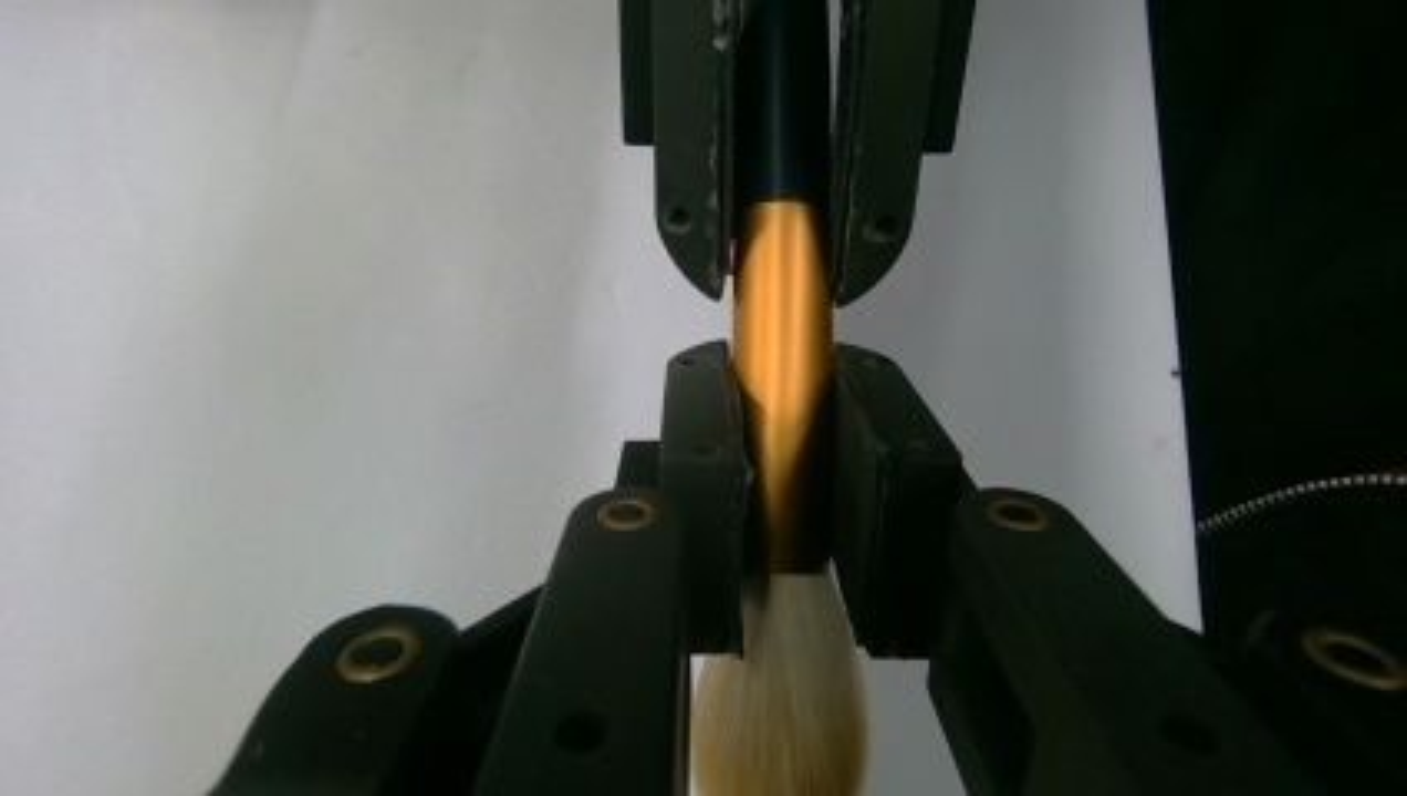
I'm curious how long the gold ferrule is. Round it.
roughly 0.05 m
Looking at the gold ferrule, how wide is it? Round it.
roughly 0.01 m
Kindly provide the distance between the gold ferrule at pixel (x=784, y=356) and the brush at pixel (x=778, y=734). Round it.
roughly 0.04 m
